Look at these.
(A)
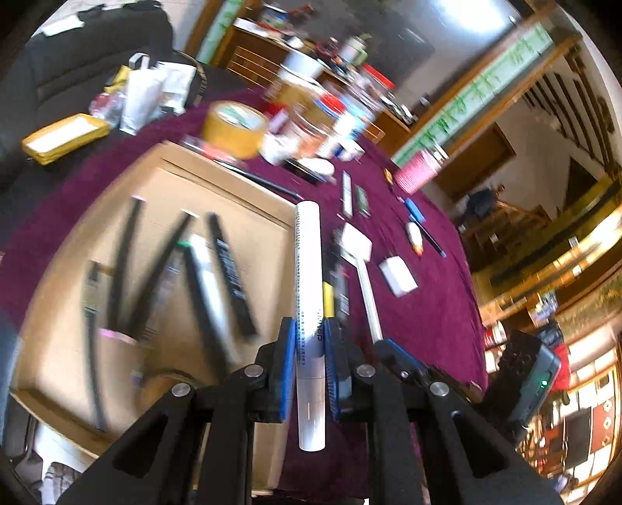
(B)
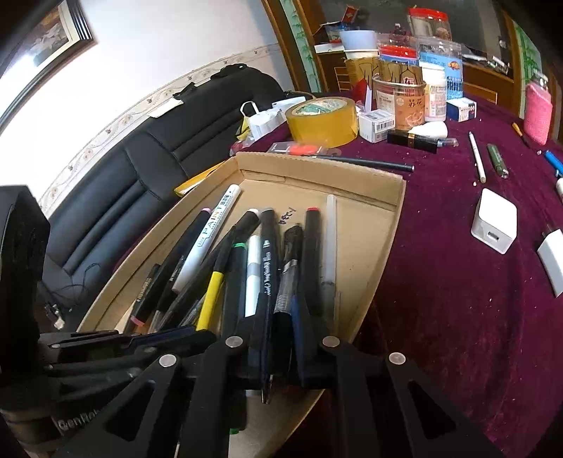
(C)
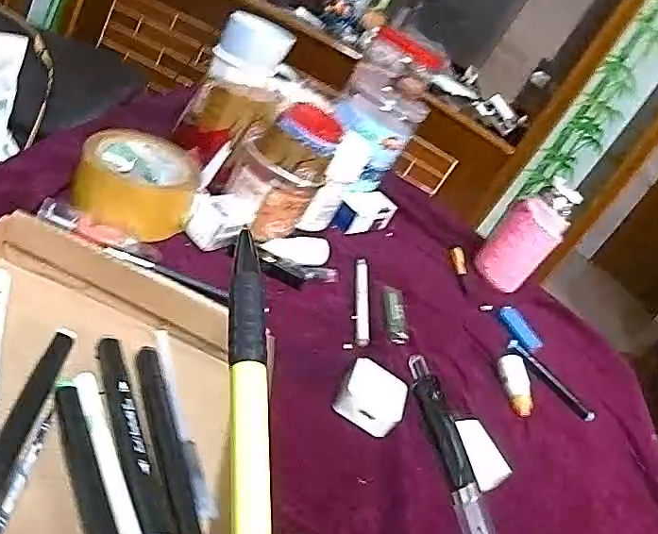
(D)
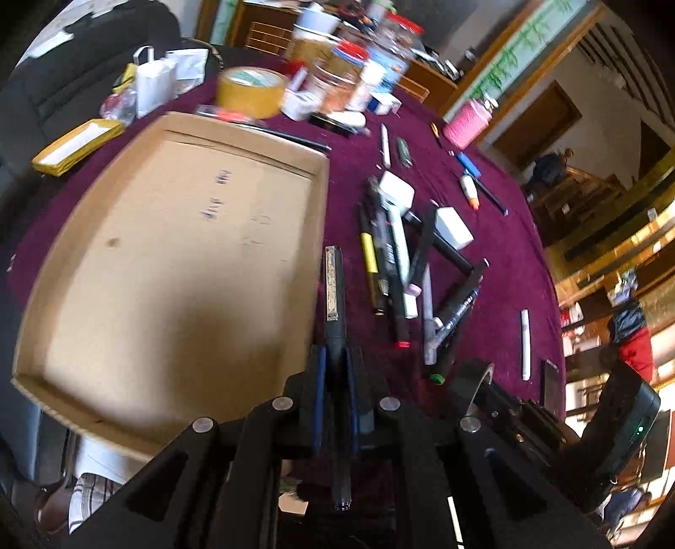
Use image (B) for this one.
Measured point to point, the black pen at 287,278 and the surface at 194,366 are 8.9 cm apart.
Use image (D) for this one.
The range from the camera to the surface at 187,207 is 20.7 cm.
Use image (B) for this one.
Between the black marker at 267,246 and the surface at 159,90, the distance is 134.6 cm.
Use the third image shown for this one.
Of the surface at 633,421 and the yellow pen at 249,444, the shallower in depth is the yellow pen at 249,444.
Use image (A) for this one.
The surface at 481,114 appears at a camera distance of 93.9 cm.
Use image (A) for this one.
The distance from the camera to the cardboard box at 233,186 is 26.9 cm.
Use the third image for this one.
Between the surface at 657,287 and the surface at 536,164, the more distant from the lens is the surface at 657,287.
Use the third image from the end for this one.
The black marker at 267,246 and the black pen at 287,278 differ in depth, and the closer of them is the black pen.
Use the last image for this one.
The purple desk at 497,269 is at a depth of 39.2 cm.
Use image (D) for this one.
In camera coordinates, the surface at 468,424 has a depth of 6.4 cm.
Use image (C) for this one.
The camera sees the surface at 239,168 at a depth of 54.0 cm.
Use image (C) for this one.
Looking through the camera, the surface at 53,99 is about 116.1 cm away.
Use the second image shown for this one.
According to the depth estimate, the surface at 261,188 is 25.1 cm from the camera.
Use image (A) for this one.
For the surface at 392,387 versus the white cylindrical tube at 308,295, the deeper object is the white cylindrical tube at 308,295.
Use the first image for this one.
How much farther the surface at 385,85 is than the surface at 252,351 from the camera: 21.1 cm.
